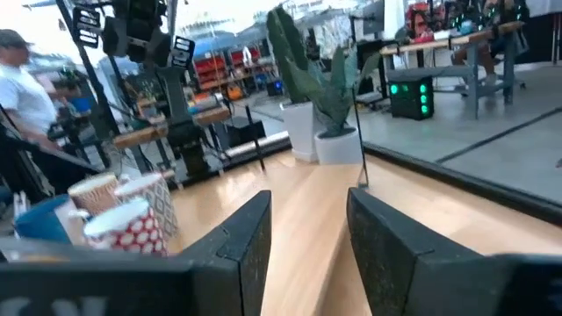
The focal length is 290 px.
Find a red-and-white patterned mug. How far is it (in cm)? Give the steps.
Pixel: (124, 229)
Edge pixels: (91, 219), (159, 227)
Span in the image = sqrt((159 - 91)^2 + (227 - 219)^2) = 68 px
Physical span ≈ 8.3 cm
Depth = focal length * physical span / span in the image = 290 * 8.3 / 68 = 35.4 cm
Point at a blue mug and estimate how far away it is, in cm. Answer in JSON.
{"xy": [51, 222], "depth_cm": 48.0}
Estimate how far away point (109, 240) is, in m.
0.334
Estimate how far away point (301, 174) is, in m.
0.498
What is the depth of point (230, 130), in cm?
231.5
